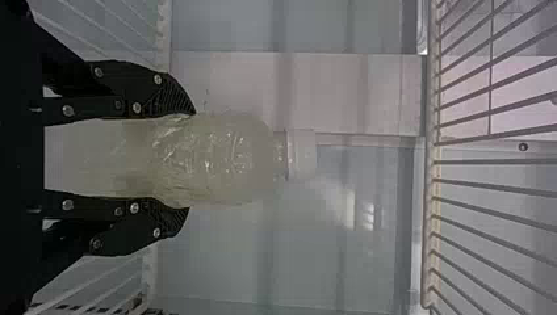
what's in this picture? A black gripper is holding a cloudy, pale plastic bottle on its side in the frame, with white wire racks on both sides and a pale surface behind it.
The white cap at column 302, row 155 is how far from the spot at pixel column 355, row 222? About 17 cm
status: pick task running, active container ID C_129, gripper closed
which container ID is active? C_129
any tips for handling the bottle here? Grip it gently and evenly so the soft plastic doesn't get crushed.
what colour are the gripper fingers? Black
